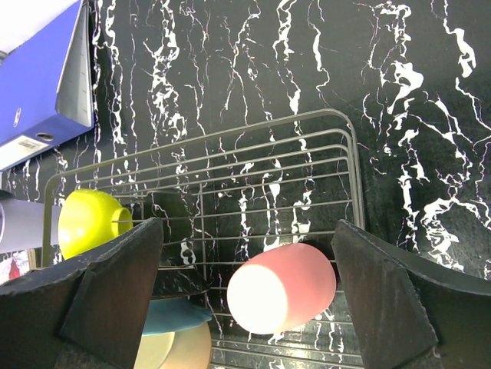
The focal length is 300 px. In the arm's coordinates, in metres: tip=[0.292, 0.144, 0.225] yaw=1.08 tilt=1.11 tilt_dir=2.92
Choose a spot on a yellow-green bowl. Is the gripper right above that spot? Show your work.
Yellow-green bowl: at (90, 213)
Where the gripper would land: (338, 233)
Error right in the picture ~ -0.278 m
Error up in the picture ~ 0.028 m
Picture right, in the arm's axes = (cos(yaw), sin(yaw)) = (cos(1.08), sin(1.08)) = (0.471, 0.882)
Picture up, in the arm's axes = (-sin(yaw), cos(yaw)) = (-0.882, 0.471)
Move = error right * picture right + error up * picture up = -0.278 * (0.471, 0.882) + 0.028 * (-0.882, 0.471) = (-0.156, -0.232) m
New position = tip + move = (0.292, 0.144) + (-0.156, -0.232) = (0.136, -0.088) m
Distance to move = sqrt((-0.156)**2 + (-0.232)**2) = 0.280 m
Lined up (within 0.02 m)? 0.280 >= 0.02, so no
